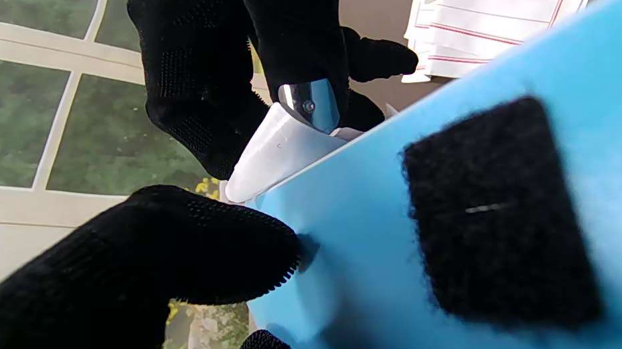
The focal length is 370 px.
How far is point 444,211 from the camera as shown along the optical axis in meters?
0.059

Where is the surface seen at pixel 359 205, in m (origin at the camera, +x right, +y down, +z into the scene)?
(0.010, 0.007, 0.077)

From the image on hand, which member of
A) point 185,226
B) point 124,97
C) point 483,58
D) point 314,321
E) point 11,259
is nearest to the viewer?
point 185,226

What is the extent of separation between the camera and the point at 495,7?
0.949ft

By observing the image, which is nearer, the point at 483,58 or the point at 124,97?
the point at 483,58

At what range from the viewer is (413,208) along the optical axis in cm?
6.5

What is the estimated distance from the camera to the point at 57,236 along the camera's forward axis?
419 mm

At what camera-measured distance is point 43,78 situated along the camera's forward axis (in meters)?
0.538

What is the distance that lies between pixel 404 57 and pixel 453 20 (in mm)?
182

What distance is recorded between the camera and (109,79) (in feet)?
1.897

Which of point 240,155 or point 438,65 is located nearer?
point 240,155

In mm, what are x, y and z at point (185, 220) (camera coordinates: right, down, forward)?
(-24, 9, 73)

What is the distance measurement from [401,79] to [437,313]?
16.97 inches

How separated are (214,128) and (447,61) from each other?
0.865 ft

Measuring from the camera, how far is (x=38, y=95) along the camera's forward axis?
0.520 metres

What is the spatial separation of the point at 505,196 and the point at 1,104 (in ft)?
2.030

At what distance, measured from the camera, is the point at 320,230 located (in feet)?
0.296
